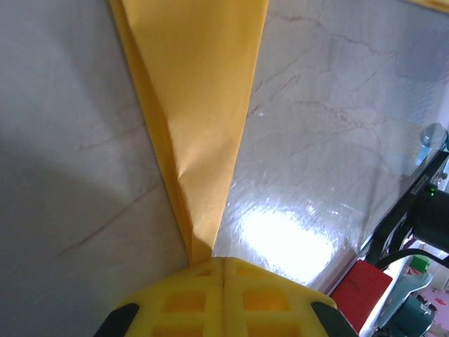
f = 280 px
**left/right + up/down from the tool axis to the paper at column 200, row 105
In cm, please. Roughly is fine. Don't use digits.**
Left by one centimetre, then up by six centimetres

**Can you tell how far the paper at column 200, row 105 is from the camera (cm)? Roughly is fine. Don't use digits.**
Six centimetres

